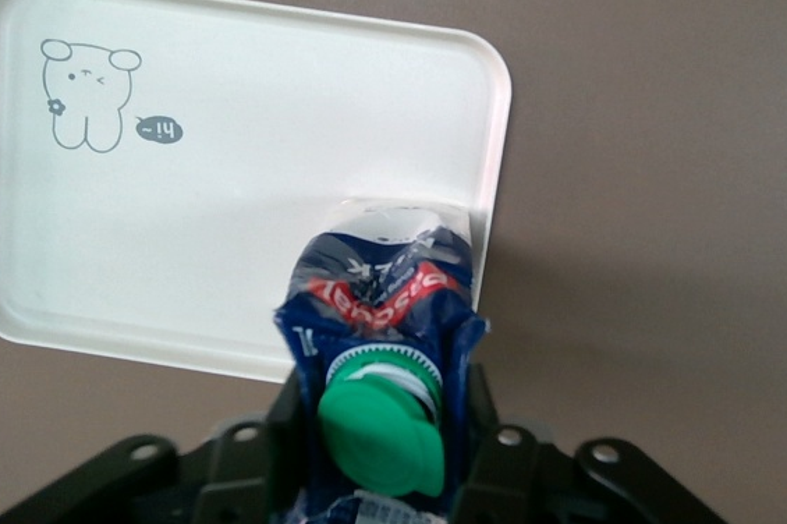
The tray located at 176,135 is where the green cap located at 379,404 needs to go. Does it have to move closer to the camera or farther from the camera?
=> farther
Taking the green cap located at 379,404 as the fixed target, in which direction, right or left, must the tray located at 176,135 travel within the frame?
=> right
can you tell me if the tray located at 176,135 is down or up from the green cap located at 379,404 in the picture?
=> up
